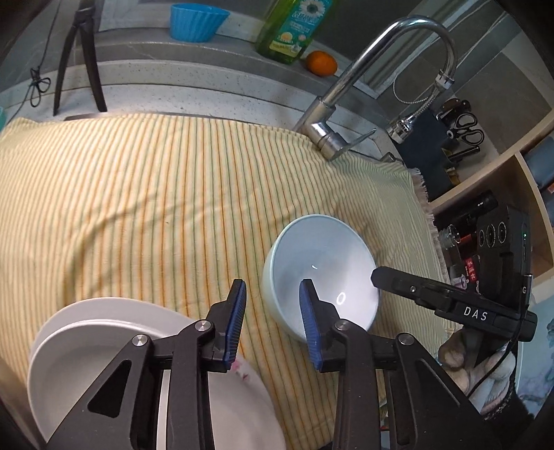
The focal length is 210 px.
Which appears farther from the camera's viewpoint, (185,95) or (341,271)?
(185,95)

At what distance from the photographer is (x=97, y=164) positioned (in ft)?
0.513

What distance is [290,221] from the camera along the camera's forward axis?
0.236m

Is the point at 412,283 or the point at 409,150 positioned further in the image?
the point at 409,150

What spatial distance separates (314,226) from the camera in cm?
17.9

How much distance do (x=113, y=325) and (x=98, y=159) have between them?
0.581 feet

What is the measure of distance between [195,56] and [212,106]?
10.9 cm

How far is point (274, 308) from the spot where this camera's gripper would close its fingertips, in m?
0.018

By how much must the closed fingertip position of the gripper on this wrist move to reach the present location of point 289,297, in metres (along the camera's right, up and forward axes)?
(0.013, -0.020, 0.036)

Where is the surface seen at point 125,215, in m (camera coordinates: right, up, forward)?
(-0.129, 0.012, 0.154)

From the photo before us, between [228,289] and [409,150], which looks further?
[409,150]

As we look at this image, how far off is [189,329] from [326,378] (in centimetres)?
17.6

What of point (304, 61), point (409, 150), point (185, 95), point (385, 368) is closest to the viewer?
point (385, 368)

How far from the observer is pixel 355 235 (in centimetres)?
18.8

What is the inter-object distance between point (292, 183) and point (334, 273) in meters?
0.126

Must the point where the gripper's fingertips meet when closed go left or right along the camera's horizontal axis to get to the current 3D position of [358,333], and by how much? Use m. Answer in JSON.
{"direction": "right", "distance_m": 0.033}

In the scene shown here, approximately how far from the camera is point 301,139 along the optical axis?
0.305 meters

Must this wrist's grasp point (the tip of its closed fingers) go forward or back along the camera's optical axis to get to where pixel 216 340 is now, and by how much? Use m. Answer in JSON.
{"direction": "back", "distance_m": 0.058}

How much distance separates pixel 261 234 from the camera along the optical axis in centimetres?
21.2

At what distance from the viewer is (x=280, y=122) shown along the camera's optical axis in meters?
0.373

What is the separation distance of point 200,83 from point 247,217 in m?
0.299

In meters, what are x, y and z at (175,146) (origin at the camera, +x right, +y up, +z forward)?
(-0.110, 0.094, 0.208)

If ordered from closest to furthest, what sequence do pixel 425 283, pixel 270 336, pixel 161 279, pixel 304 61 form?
pixel 425 283 → pixel 161 279 → pixel 270 336 → pixel 304 61

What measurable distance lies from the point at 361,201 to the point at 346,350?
295 mm

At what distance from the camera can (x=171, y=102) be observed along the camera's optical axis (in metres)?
0.277

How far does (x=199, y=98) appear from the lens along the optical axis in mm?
309

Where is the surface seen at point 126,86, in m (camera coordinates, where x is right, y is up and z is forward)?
(-0.264, 0.259, 0.248)
